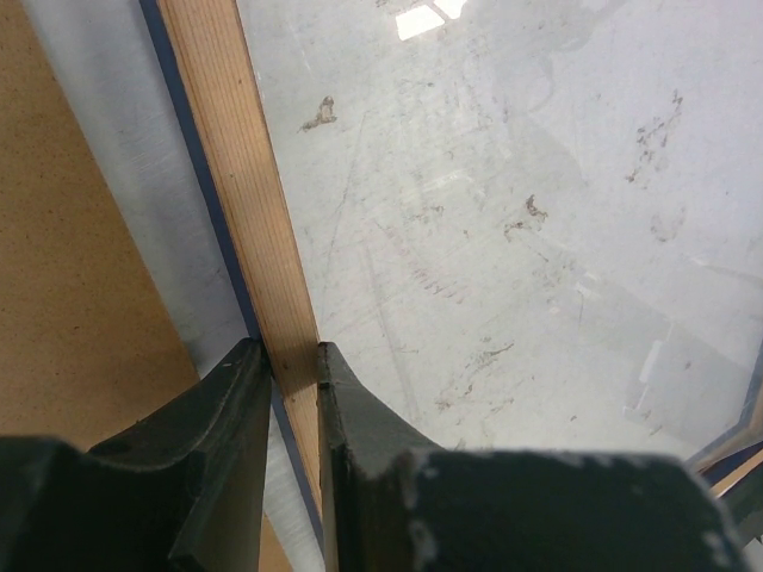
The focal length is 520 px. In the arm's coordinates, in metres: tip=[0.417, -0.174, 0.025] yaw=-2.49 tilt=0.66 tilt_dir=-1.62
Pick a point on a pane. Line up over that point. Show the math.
Pane: pixel (544, 154)
Going straight down, the gripper lands at: (290, 351)
Gap right in the picture ≈ 0.107 m
Gap up in the picture ≈ 0.048 m
Picture right, in the arm's axes = (cos(yaw), sin(yaw)) = (cos(-2.49), sin(-2.49)) = (-0.795, -0.606)
Picture up, in the arm's axes = (-sin(yaw), cos(yaw)) = (0.606, -0.795)
Move = gap right * picture right + gap up * picture up = 0.107 * (-0.795, -0.606) + 0.048 * (0.606, -0.795) = (-0.056, -0.103) m
New position = tip + move = (0.417, -0.174) + (-0.056, -0.103) = (0.361, -0.277) m
Length of the move = sqrt((-0.056)^2 + (-0.103)^2) = 0.117 m
Lined up before the move (within 0.02 m)? 0.117 >= 0.02, so no
